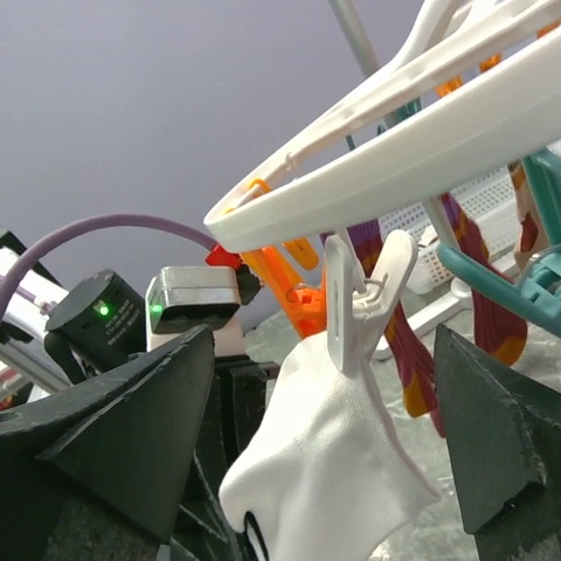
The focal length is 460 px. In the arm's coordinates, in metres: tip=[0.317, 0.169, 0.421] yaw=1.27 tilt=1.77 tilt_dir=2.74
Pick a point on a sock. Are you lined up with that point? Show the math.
Sock: at (325, 478)
Spot straight below the gripper: (392, 428)
Offset right in the picture ≈ -0.033 m
Offset up in the picture ≈ -0.009 m
Picture right, in the arm's axes = (cos(yaw), sin(yaw)) = (cos(1.27), sin(1.27)) = (0.296, 0.955)
Picture up, in the arm's axes = (-sin(yaw), cos(yaw)) = (-0.955, 0.296)
Move = offset right × picture right + offset up × picture up = -0.033 × (0.296, 0.955) + (-0.009) × (-0.955, 0.296) = (-0.001, -0.034) m
New position = tip + move = (0.317, 0.169) + (-0.001, -0.034) = (0.316, 0.135) m
Distance to move = √((-0.001)² + (-0.034)²) = 0.034 m
Lined up (within 0.02 m)? 0.034 ≥ 0.02, so no
